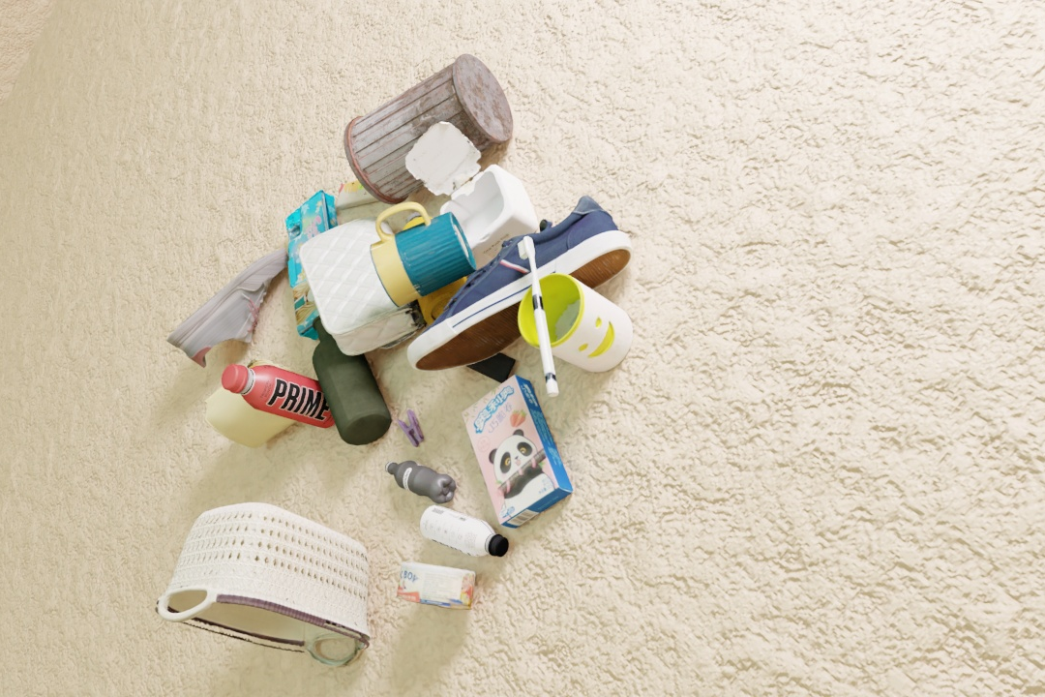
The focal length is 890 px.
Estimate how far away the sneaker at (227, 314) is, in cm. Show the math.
Opposite edges: (173, 345), (286, 249)
Real size parallel to the image plane ≈ 23.8 cm
Apparent size = √((286 − 173)² + (345 − 249)²) = 148 px
Depth = focal length × real size / apparent size = 890 × 23.8 / 148 = 143.1 cm
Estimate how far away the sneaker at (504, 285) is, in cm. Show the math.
Opposite edges: (409, 360), (616, 224)
Real size parallel to the image plane ≈ 28.9 cm
Apparent size = √((616 − 409)² + (360 − 224)²) = 248 px
Depth = focal length × real size / apparent size = 890 × 28.9 / 248 = 103.7 cm
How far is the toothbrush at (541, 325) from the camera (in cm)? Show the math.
Opposite edges: (524, 236), (552, 396)
Real size parallel to the image plane ≈ 16.7 cm
Apparent size = √((552 − 524)² + (396 − 236)²) = 162 px
Depth = focal length × real size / apparent size = 890 × 16.7 / 162 = 91.7 cm
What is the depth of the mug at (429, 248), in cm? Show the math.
Opposite edges: (374, 267), (461, 226)
Real size parallel to the image plane ≈ 11.4 cm
Apparent size = √((461 − 374)² + (267 − 226)²) = 96 px
Depth = focal length × real size / apparent size = 890 × 11.4 / 96 = 105.7 cm
